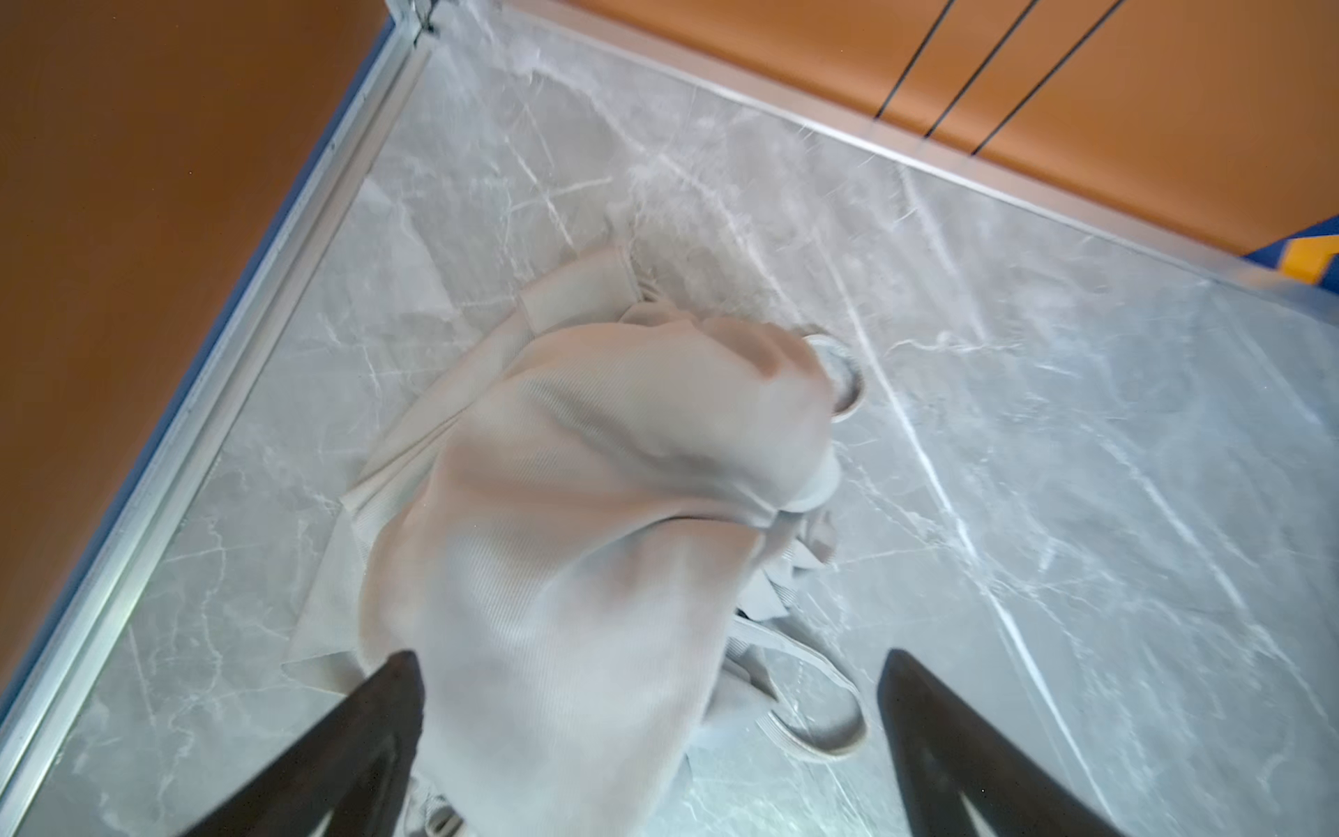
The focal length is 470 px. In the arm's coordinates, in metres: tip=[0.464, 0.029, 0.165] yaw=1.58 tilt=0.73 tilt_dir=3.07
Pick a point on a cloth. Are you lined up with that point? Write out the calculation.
Cloth: pixel (593, 489)
Going straight down, the gripper lands at: (637, 635)
Error right in the picture ≈ -0.016 m
Error up in the picture ≈ 0.042 m
Picture right, in the arm's axes = (cos(yaw), sin(yaw)) = (cos(1.58), sin(1.58)) = (-0.009, 1.000)
Picture up, in the arm's axes = (-sin(yaw), cos(yaw)) = (-1.000, -0.009)
Move = error right × picture right + error up × picture up = -0.016 × (-0.009, 1.000) + 0.042 × (-1.000, -0.009) = (-0.042, -0.016) m
Target = tip + move = (0.464, 0.029) + (-0.042, -0.016) = (0.422, 0.013) m
Length of the move = √((-0.042)² + (-0.016)²) = 0.045 m
Lined up (within 0.02 m)? 0.045 ≥ 0.02, so no
